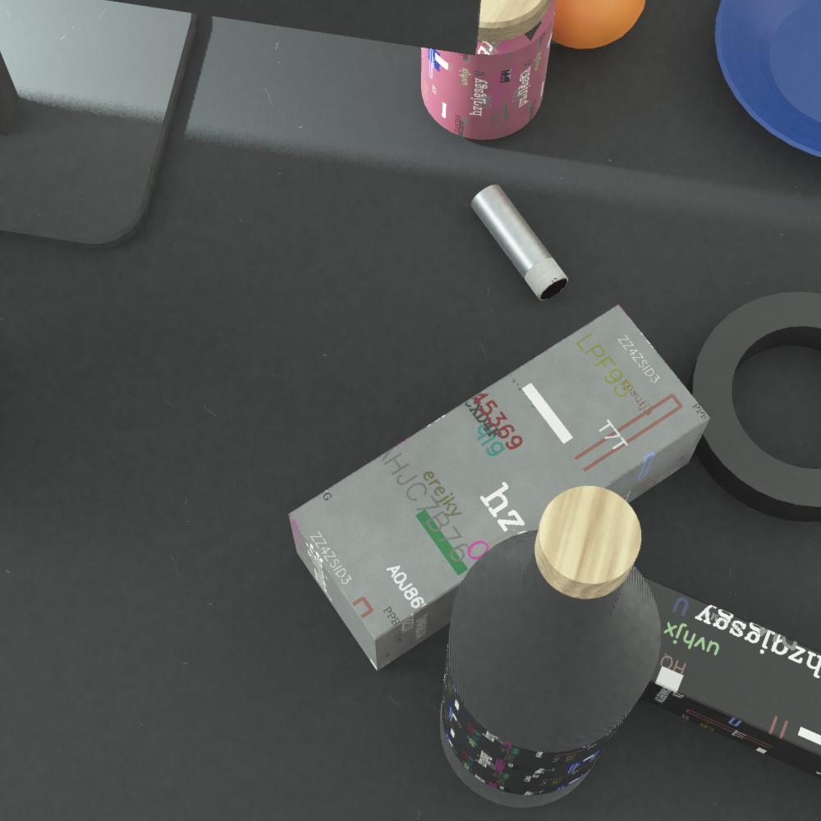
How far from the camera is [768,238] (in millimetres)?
840

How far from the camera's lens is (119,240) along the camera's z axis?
832 millimetres

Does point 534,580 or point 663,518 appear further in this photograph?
point 663,518

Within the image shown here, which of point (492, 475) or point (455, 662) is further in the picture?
point (492, 475)

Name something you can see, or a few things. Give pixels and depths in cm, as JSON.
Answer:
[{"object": "battery", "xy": [519, 242], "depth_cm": 81.9}]

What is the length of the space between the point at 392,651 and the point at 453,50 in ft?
0.933

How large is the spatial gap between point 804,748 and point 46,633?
1.170ft

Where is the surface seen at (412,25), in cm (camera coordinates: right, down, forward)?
(0.1, -17.9, 73.9)

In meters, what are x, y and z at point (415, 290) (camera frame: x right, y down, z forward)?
(0.003, -0.063, 0.828)

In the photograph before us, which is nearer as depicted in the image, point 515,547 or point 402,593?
point 515,547

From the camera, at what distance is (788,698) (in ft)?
2.328

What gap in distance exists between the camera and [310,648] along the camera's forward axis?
2.485ft

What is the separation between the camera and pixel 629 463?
2.381ft

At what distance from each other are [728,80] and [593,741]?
1.347 feet

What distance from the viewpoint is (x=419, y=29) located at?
741mm

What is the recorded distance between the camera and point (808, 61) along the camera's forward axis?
0.876 metres

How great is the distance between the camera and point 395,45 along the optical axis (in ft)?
2.900

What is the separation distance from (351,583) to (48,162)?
30.2cm
